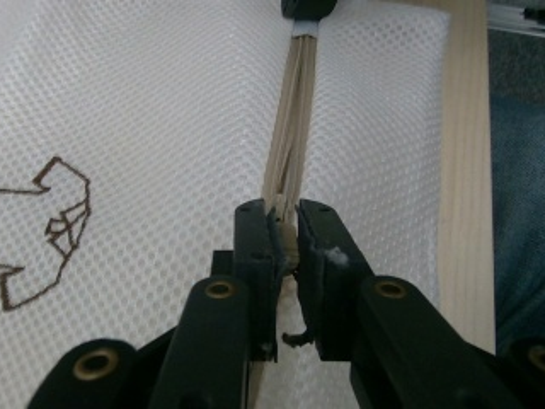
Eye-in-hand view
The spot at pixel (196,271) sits 14.3 cm from the camera.
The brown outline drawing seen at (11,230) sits 14.6 cm from the camera.
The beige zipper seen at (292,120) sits 16.6 cm from the camera.
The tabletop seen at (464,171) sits 17.3 cm from the camera.
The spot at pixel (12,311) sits 13.5 cm from the camera.
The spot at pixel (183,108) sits 17.2 cm from the camera.
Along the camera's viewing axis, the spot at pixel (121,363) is 5.6 cm out.
